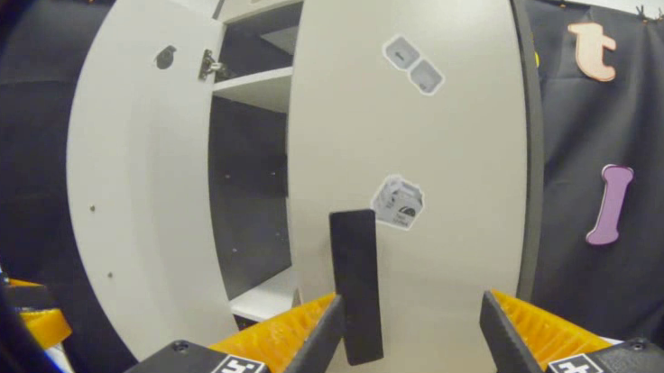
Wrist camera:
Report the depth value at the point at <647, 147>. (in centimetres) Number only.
50.6
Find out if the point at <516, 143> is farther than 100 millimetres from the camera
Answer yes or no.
yes
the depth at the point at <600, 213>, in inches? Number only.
24.1
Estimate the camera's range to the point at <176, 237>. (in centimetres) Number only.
39.7
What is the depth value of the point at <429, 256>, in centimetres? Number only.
29.2
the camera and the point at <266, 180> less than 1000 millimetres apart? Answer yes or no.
yes
